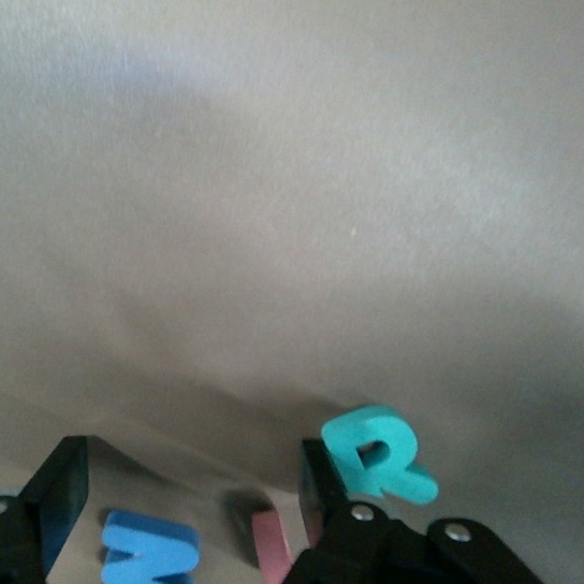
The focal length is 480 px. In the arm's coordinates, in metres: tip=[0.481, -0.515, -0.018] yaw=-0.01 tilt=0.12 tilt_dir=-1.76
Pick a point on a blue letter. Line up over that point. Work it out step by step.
Blue letter: pixel (148, 551)
Where the gripper would land: (193, 473)
Offset right in the image ≈ -0.014 m
Offset up in the image ≈ -0.017 m
Image right, in the arm's axes = (cos(yaw), sin(yaw)) = (cos(-0.01), sin(-0.01)) = (1.000, -0.010)
Image up, in the arm's axes = (-sin(yaw), cos(yaw)) = (0.010, 1.000)
Move = offset right × image right + offset up × image up = -0.014 × (1.000, -0.010) + (-0.017) × (0.010, 1.000) = (-0.014, -0.017) m
Target = tip + move = (0.481, -0.515) + (-0.014, -0.017) = (0.467, -0.532) m
Distance to move = √((-0.014)² + (-0.017)²) = 0.022 m
Lined up before the move (within 0.02 m)? 0.022 ≥ 0.02, so no
